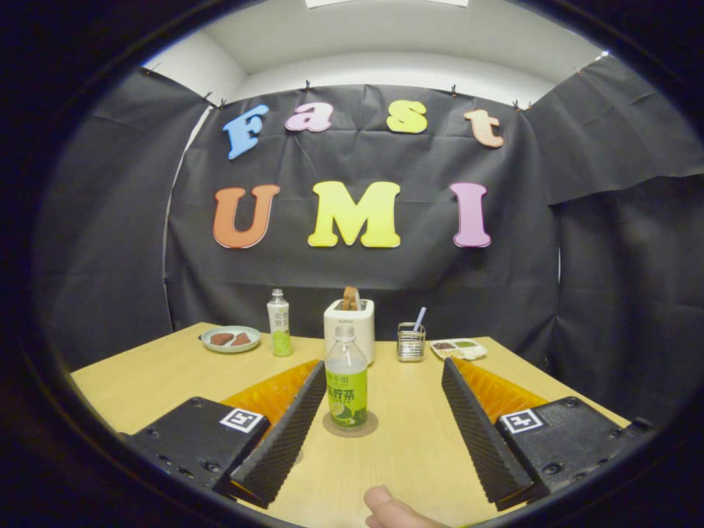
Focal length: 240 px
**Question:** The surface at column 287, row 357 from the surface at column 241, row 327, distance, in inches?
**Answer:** 10.4

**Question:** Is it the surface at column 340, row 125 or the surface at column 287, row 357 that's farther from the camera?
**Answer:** surface at column 340, row 125

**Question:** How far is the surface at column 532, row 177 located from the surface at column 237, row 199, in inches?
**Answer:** 52.3

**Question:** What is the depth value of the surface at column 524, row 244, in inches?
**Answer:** 31.4

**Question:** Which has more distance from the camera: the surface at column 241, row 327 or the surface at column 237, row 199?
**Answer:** surface at column 237, row 199

